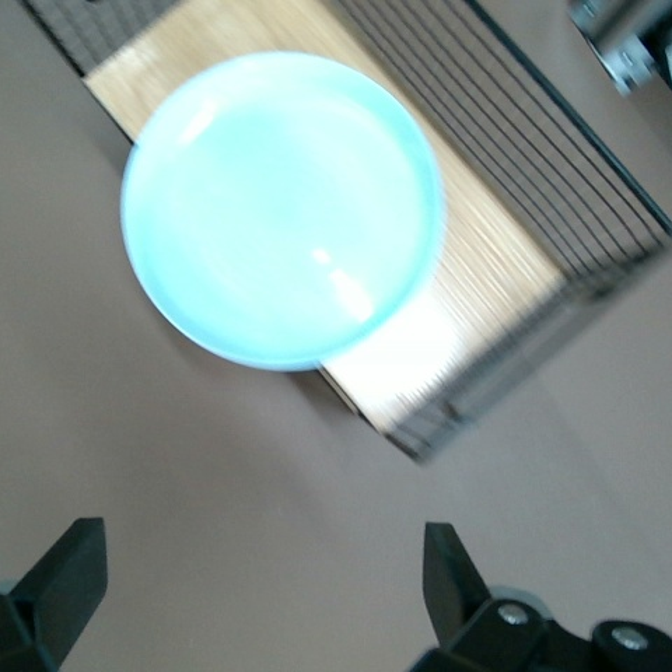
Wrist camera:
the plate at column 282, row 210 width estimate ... 18.5 cm
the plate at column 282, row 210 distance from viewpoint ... 32.9 cm
